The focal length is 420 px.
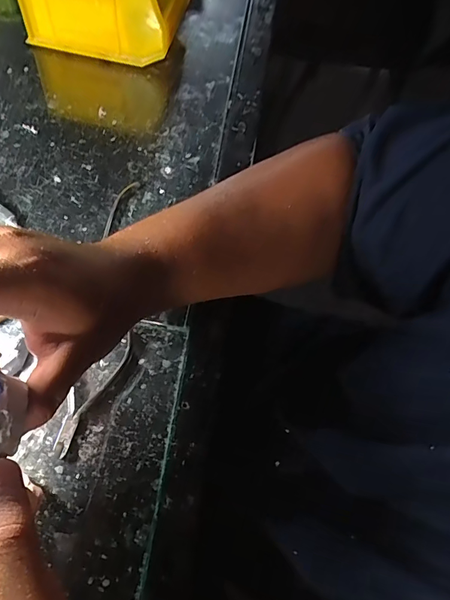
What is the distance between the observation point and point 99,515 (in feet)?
0.933

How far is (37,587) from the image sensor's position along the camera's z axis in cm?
15.4

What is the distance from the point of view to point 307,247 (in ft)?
1.174

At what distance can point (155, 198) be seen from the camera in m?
0.432

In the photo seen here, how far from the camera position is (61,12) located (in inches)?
18.80

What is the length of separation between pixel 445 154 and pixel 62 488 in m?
0.356

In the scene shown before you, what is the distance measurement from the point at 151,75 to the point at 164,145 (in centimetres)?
10.4

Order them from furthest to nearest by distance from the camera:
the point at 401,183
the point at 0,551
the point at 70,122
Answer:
the point at 70,122, the point at 401,183, the point at 0,551

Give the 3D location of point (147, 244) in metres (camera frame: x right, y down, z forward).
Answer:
(-0.058, -0.033, 0.288)

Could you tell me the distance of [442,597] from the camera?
0.707 feet

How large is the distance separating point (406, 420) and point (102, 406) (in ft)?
0.711

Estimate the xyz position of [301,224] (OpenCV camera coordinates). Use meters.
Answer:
(0.050, -0.052, 0.355)

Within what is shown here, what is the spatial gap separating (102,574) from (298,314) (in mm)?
257

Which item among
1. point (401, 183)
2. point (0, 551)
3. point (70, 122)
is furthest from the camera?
point (70, 122)

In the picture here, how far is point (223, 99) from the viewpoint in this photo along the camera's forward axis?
0.502 meters

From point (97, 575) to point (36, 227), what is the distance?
31.7 cm

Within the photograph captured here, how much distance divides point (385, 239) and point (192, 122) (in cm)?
24.6

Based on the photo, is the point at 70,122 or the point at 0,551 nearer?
the point at 0,551

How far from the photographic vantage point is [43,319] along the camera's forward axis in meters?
0.205

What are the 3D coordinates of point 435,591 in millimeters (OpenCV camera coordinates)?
(105, 153, 219)

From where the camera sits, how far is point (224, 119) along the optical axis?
493mm

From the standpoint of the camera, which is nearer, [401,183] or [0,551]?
[0,551]
